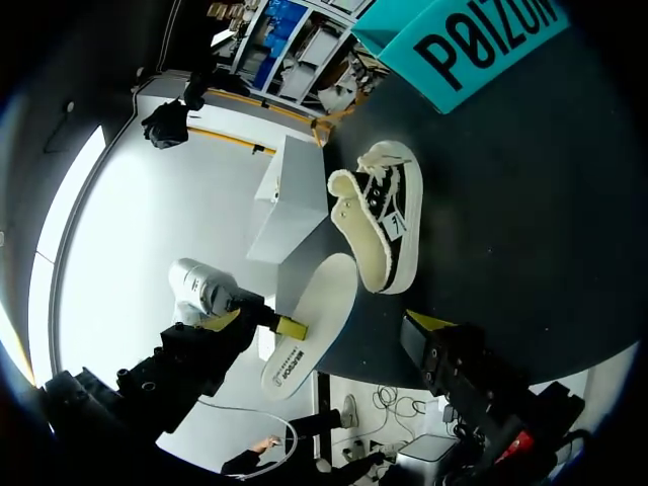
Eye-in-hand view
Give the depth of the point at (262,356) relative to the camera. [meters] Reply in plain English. The point at (262,356) is at a depth of 1.315 m.
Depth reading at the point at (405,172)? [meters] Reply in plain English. From where the picture was taken, the point at (405,172) is about 0.295 m away.
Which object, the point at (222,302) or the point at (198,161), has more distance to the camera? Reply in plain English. Of the point at (222,302) and the point at (198,161), the one farther from the camera is the point at (198,161).
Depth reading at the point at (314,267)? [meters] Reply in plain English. The distance from the camera to the point at (314,267) comes out to 0.574 m.
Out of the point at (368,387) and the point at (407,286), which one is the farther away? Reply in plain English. Depth comparison of the point at (368,387) and the point at (407,286): the farther is the point at (368,387).
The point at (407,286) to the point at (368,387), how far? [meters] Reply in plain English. Between the point at (407,286) and the point at (368,387), the distance is 1.286 m.
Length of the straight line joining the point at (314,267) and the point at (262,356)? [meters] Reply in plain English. A string stretched from the point at (314,267) to the point at (262,356) would measure 1.134 m.
